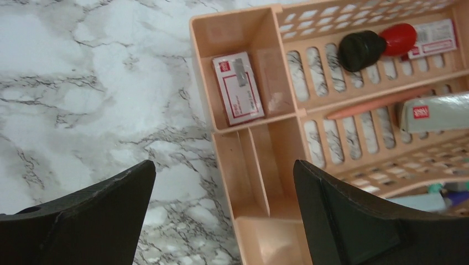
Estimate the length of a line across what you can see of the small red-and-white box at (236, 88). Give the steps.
Real span ≈ 3.6 cm
Edge pixels: (221, 92), (255, 83)
Span in pixels = √((255 - 221)² + (92 - 83)²) = 35 px
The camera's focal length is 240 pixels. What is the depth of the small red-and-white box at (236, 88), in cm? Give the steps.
Distance = focal length × real span / span in pixels = 240 × 3.6 / 35 = 24.7 cm
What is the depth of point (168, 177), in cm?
24.7
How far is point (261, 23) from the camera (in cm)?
19.7
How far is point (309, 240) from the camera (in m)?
0.120
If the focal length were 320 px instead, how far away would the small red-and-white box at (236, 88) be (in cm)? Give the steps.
Distance = focal length × real span / span in pixels = 320 × 3.6 / 35 = 32.9 cm
